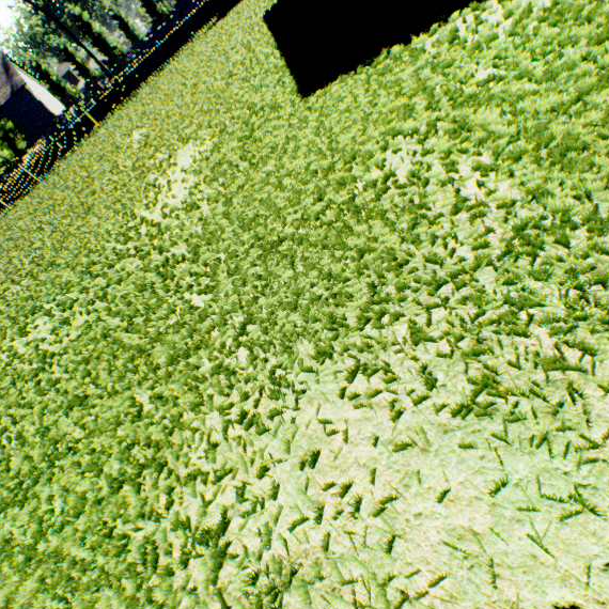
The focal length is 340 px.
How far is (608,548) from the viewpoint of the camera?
1351 millimetres

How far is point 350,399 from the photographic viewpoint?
217 cm

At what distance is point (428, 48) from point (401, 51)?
1.12ft

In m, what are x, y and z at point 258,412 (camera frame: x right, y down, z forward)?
(-0.33, 0.75, 2.42)

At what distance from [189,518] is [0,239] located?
1807 cm

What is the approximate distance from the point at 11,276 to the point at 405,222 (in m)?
11.0

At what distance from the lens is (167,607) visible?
78.6 inches

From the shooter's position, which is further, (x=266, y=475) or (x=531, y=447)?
(x=266, y=475)

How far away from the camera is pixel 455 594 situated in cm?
150

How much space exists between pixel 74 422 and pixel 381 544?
3.39 meters

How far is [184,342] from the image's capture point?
333 cm

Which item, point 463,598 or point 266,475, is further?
point 266,475

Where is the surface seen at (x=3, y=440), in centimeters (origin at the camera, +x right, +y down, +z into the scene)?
(-378, 170, 420)

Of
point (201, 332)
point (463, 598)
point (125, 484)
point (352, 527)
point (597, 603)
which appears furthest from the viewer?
point (201, 332)

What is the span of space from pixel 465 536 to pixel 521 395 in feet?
2.27

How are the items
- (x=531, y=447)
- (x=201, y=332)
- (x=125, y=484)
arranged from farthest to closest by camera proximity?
(x=201, y=332) > (x=125, y=484) > (x=531, y=447)

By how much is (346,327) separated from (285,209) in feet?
5.83

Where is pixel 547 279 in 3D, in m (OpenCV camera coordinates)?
(1.34, -0.14, 1.95)

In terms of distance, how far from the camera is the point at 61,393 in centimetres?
399

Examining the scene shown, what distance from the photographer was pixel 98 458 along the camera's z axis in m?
3.06

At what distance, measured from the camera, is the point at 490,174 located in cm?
259

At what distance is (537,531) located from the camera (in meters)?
1.48

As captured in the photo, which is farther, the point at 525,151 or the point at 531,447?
the point at 525,151
